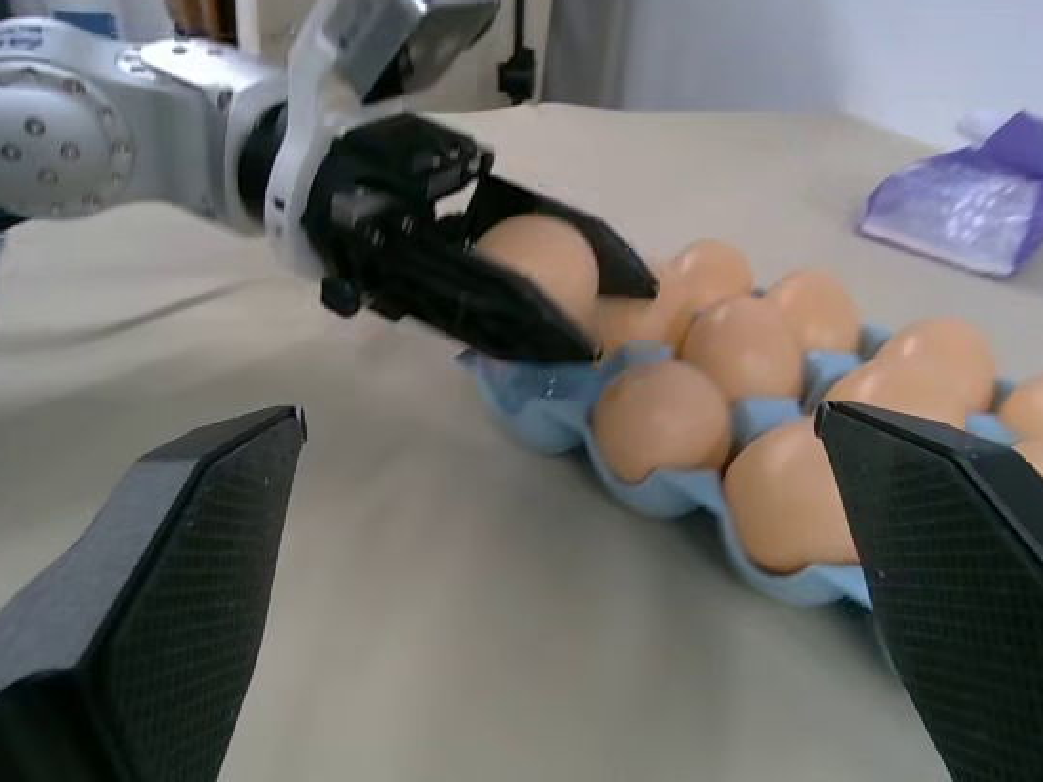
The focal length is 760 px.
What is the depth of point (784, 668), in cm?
19.5
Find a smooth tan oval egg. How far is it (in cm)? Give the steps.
Pixel: (815, 302)
Opposite edges: (791, 273), (850, 351)
Apparent size = √((850 - 791)² + (351 - 273)²) = 98 px
Actual size ≈ 3.9 cm
Distance from the camera = focal length × actual size / apparent size = 760 × 3.9 / 98 = 30.2 cm
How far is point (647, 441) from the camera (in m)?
0.234
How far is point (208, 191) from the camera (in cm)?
27.5
